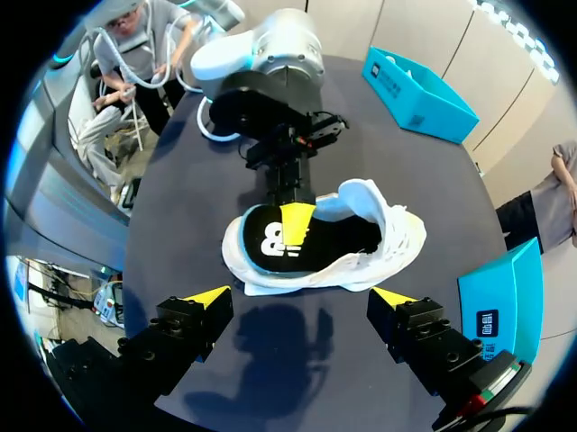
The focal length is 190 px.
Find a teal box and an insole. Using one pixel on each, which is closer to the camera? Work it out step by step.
Teal box: pixel (424, 105), depth ~ 34.1 cm
Insole: pixel (329, 240), depth ~ 18.0 cm
Depths: 18.0 < 34.1
Closer: insole
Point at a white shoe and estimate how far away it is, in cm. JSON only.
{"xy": [357, 272], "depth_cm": 19.9}
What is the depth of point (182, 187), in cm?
30.0
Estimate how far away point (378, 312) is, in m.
0.09
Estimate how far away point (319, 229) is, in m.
0.18
